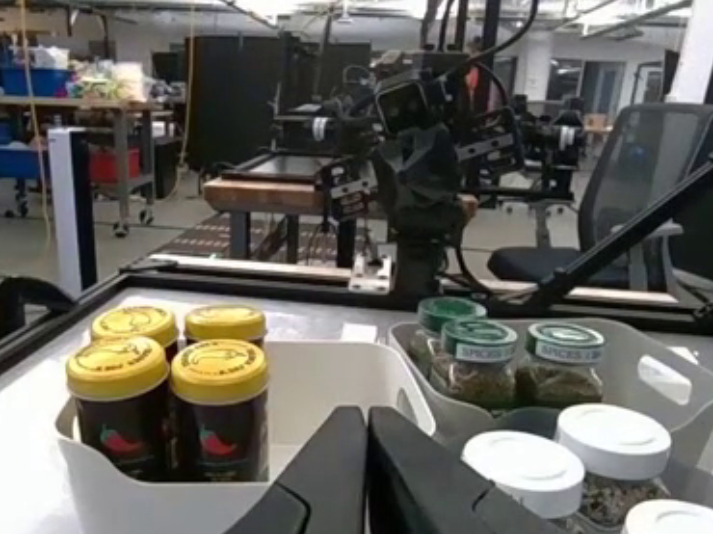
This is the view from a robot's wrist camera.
Q: Which edge of the image, left or right, should be trimmed inward to remove the yellow-lidded jar at column 220, row 371 while keeping the green lid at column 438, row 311?
A: left
Q: Does moving the white-lidded jar at column 679, row 533 to the image centre require decreasing its x-coordinate?
A: yes
Q: If the picture were flipped upside down, would the green lid be below the white-lidded jar at column 679, row 533?
A: yes
Q: To get the white-lidded jar at column 679, row 533 out of the picture by the shortest sideways route, do I slide it right or left?
A: right
Q: Starting at the camera, which would the arm touch after the longer straight move, the white-lidded jar at column 679, row 533 or the green lid?
A: the green lid
Q: If a photographer sorted just the white-lidded jar at column 679, row 533 and the green lid into near and far layers, would the white-lidded jar at column 679, row 533 go in the background or the foreground?
A: the foreground
